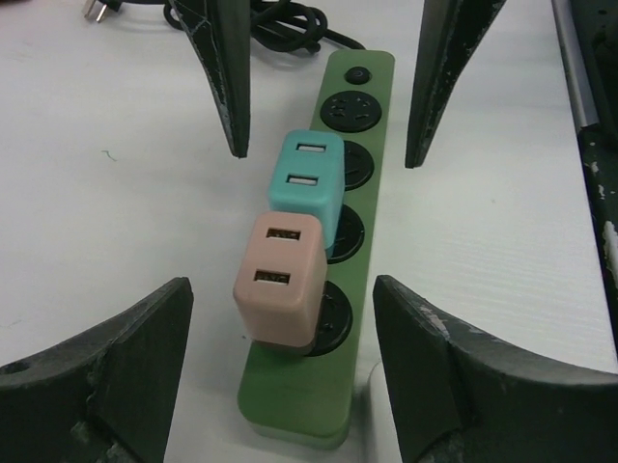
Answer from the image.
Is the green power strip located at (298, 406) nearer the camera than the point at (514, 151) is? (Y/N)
Y

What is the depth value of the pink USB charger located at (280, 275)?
0.143 meters

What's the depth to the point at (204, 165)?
0.278 meters

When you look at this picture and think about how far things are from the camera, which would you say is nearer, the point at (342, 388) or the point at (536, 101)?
The point at (342, 388)

